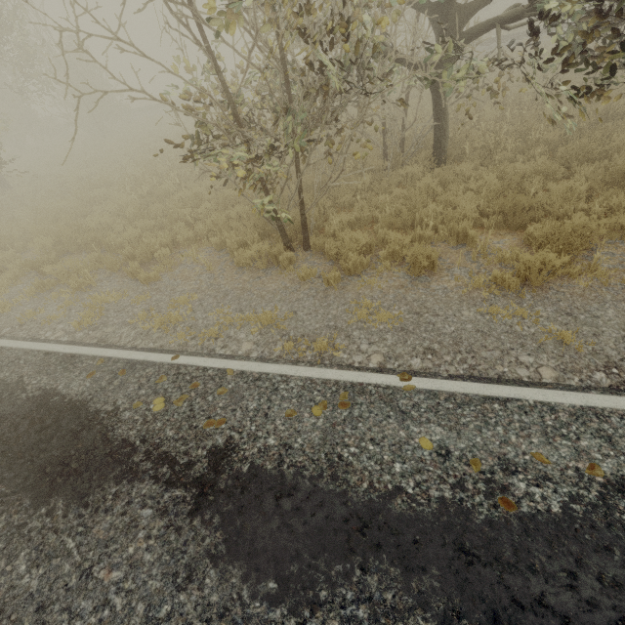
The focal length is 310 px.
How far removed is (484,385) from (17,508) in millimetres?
5325

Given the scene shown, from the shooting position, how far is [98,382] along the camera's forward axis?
183 inches

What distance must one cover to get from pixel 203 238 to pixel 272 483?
6554 mm

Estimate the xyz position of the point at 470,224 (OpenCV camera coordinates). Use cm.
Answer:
(298, -167, 591)

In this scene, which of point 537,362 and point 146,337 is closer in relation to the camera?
point 537,362

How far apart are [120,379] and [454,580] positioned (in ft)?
15.2

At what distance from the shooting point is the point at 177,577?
8.75 feet

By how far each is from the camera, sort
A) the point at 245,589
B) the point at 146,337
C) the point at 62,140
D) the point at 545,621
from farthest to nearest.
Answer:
1. the point at 62,140
2. the point at 146,337
3. the point at 245,589
4. the point at 545,621

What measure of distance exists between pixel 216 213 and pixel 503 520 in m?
8.14

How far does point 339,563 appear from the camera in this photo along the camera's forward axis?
2561mm

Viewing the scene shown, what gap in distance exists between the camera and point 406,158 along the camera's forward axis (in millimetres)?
9547

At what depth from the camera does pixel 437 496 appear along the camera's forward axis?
281cm

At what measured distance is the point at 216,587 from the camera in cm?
257

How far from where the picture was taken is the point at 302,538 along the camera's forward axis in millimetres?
2734

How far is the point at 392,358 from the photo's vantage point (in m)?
4.25

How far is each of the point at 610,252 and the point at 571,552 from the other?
16.0 feet

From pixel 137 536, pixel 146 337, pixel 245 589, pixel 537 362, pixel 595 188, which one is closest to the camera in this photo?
pixel 245 589

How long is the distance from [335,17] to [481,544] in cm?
669

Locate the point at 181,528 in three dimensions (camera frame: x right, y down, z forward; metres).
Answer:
(-1.24, 2.04, 2.95)

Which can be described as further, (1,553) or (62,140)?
(62,140)

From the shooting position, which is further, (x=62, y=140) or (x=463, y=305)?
(x=62, y=140)

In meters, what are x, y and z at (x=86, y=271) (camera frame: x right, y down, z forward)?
(-5.09, -0.91, 7.04)

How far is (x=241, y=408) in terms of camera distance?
388cm
